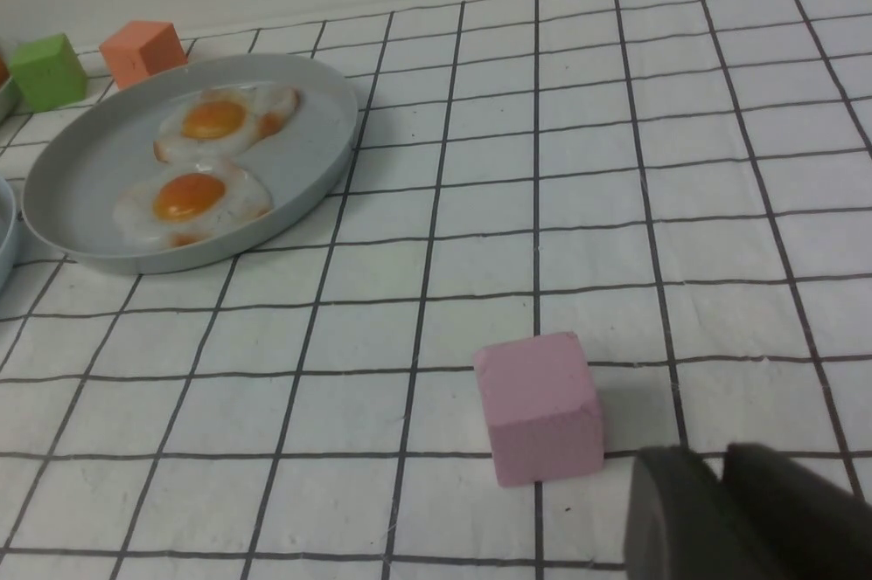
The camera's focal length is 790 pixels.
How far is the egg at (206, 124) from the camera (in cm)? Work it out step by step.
Actual size ≈ 8.3 cm
Opposite edges: (158, 131), (292, 113)
Size in the image = √((292 - 158)² + (131 - 113)²) = 135 px
Depth = focal length · actual size / size in the image = 790 · 8.3 / 135 = 48.6 cm
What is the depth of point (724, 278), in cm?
31.1
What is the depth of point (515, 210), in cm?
36.6
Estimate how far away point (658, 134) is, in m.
0.383
